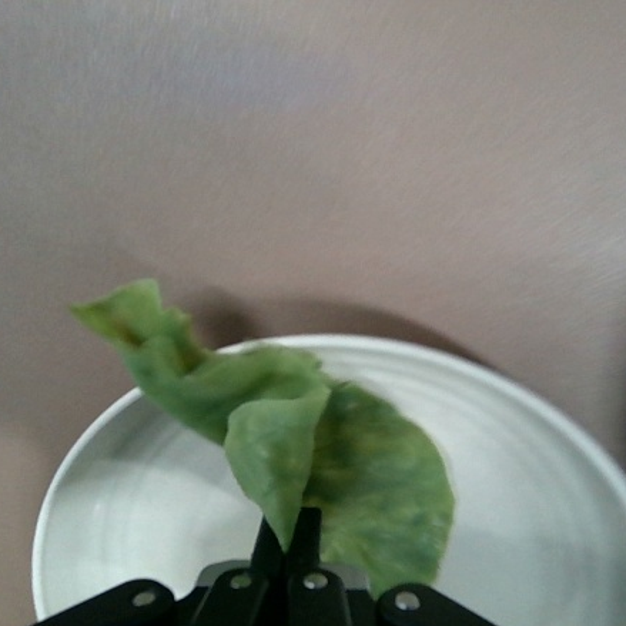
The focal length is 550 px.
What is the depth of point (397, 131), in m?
0.152
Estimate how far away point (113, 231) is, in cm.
16.9
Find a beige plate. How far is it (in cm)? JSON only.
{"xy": [535, 529], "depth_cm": 17.3}
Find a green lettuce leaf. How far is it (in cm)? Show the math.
Location: (310, 435)
Edges: (73, 309), (445, 543)
Size in pixels = √((445 - 73)² + (543 - 309)²) = 439 px
Physical size ≈ 12.3 cm
Depth = focal length × physical size / size in pixels = 550 × 12.3 / 439 = 15.4 cm
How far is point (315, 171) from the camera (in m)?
0.158
